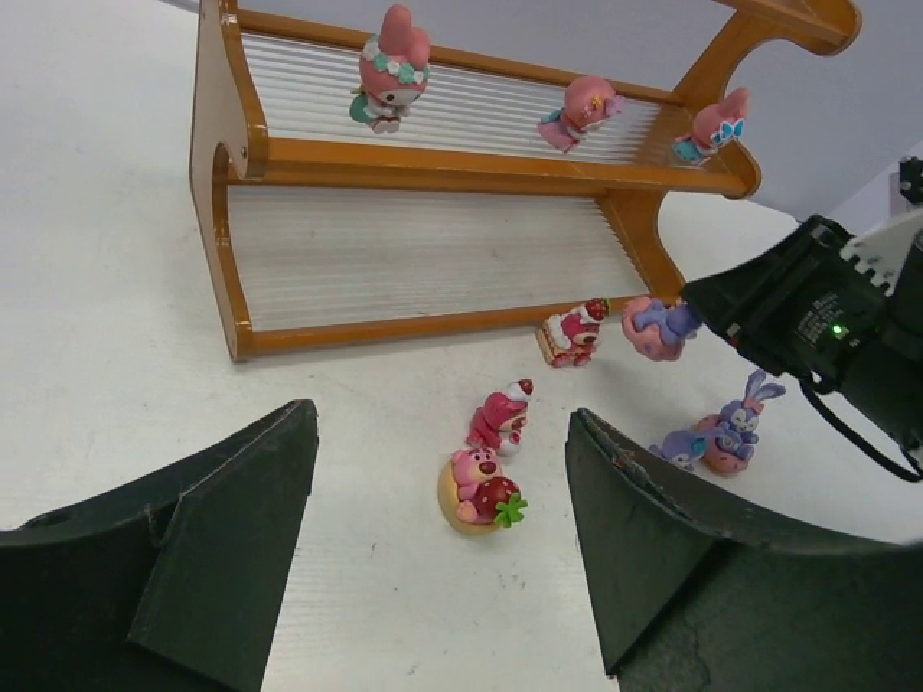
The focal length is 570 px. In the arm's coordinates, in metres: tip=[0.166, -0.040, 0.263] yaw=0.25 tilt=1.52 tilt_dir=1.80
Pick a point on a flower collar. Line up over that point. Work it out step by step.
Flower collar: at (408, 75)
Going straight down, the gripper lands at: (281, 606)
Error right in the image ~ -0.008 m, after correcting for the viewing angle (in raw pixels, the point is right of the landing spot)
Error up in the image ~ 0.254 m
Image right, in the arm's axes = (cos(yaw), sin(yaw)) = (cos(0.25), sin(0.25)) = (0.969, 0.247)
Image up, in the arm's axes = (-sin(yaw), cos(yaw)) = (-0.247, 0.969)
Move = error right * image right + error up * image up = -0.008 * (0.969, 0.247) + 0.254 * (-0.247, 0.969) = (-0.070, 0.244) m
Target = tip + move = (0.166, -0.040) + (-0.070, 0.244) = (0.096, 0.204) m
Length of the move = sqrt((-0.070)**2 + 0.244**2) = 0.254 m
Lined up already (within 0.02 m)? 0.254 >= 0.02, so no
